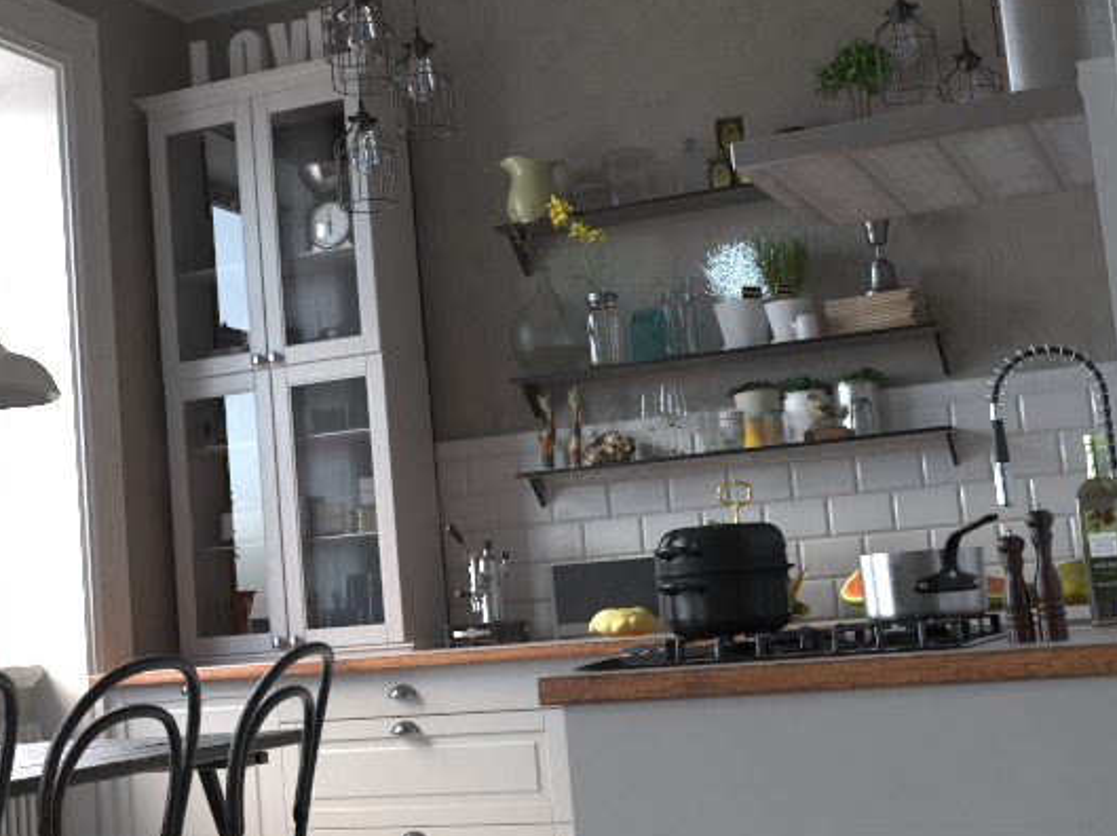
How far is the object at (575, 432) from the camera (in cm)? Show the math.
Endpoints: (575, 388), (573, 468)
True span ≈ 25.0 cm
Span in the image = √((575 - 573)² + (468 - 388)²) = 80 px
Focal length ≈ 1870 px
Depth = focal length · true span / span in the image = 1870 · 25.0 / 80 = 584.4 cm
